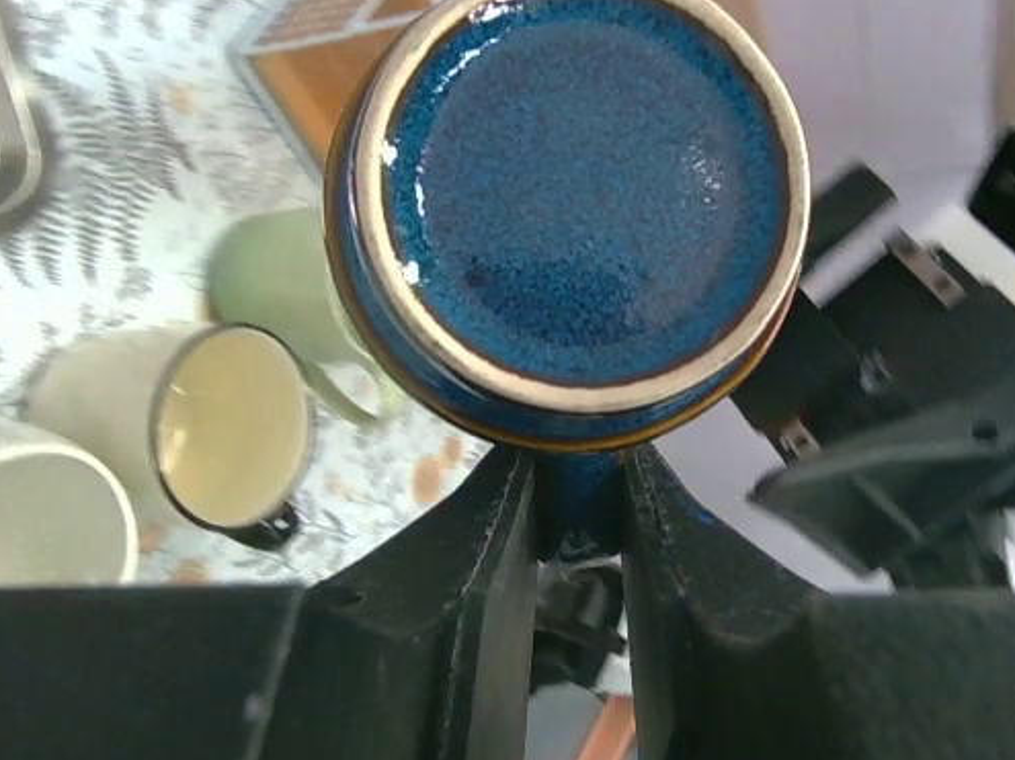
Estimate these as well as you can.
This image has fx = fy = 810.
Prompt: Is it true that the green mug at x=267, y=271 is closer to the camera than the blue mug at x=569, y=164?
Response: No

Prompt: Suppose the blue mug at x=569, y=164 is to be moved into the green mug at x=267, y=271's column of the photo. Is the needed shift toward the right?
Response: No

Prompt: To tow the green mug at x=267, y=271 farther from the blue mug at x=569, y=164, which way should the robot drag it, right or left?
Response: Left

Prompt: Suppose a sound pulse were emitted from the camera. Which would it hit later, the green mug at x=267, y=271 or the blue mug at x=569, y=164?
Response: The green mug

